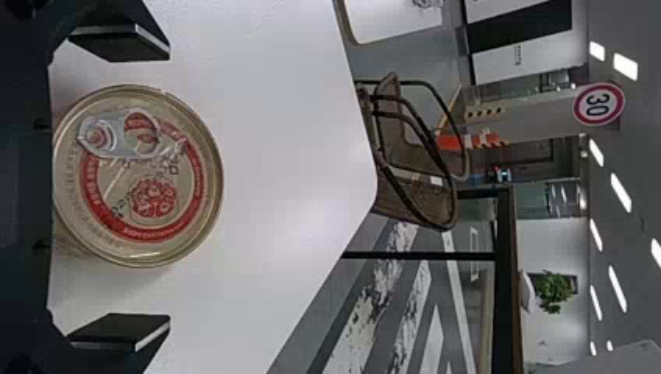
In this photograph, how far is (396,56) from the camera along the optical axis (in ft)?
10.795

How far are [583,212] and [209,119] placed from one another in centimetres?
947.4

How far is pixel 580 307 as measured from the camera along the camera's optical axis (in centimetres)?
802.8

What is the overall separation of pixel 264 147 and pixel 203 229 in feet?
0.340

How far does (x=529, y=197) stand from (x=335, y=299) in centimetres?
779.8

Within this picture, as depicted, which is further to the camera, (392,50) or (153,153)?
(392,50)

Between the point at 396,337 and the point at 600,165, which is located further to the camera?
the point at 600,165

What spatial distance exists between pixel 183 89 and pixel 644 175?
6.751 m

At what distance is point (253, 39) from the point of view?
0.252 metres

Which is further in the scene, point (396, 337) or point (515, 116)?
point (515, 116)

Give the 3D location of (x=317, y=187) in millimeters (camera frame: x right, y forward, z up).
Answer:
(-17, 315, -2)

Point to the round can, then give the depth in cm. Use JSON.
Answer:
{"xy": [139, 176], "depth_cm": 13.9}

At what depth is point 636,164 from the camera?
5.241 metres

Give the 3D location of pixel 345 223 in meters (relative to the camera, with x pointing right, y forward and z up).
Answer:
(0.011, 0.359, -0.040)

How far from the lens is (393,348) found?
251.8 centimetres

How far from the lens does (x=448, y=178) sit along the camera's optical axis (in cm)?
144.5

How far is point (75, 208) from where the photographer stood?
0.118 m

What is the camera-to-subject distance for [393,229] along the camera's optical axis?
276.3cm
